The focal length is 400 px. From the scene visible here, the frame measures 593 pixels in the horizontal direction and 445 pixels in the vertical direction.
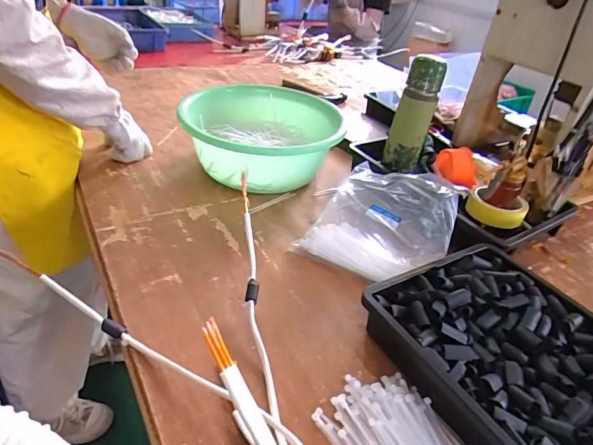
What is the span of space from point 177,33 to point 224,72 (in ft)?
1.512

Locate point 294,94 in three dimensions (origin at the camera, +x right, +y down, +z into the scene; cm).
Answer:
(-0.3, -27.3, 86.1)

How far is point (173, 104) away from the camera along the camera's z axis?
1040mm

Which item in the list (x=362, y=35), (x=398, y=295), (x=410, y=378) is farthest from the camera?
(x=362, y=35)

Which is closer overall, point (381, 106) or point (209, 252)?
point (209, 252)

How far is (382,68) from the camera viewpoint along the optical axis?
169.8 cm

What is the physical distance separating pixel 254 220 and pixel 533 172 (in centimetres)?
49.6

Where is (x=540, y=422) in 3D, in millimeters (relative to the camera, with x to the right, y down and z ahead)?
(233, 191, 385)

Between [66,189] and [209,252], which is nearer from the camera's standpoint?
[209,252]

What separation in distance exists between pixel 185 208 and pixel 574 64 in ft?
2.427

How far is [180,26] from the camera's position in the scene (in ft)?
5.116

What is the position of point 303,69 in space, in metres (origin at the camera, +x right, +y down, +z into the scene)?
(0.026, -0.548, 1.443)

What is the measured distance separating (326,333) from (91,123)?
0.518 meters

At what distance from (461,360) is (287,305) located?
8.65 inches

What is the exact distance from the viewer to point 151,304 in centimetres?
50.7

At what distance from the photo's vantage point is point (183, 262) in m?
0.575

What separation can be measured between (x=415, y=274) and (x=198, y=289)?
0.934 ft

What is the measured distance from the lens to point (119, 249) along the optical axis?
1.917 feet

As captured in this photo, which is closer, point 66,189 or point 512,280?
point 512,280

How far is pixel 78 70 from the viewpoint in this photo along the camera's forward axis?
1.997ft

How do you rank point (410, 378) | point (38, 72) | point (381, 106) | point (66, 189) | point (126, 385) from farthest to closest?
point (126, 385) > point (381, 106) > point (66, 189) > point (38, 72) > point (410, 378)

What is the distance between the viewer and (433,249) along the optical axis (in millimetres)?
634

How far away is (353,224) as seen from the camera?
66.7 cm
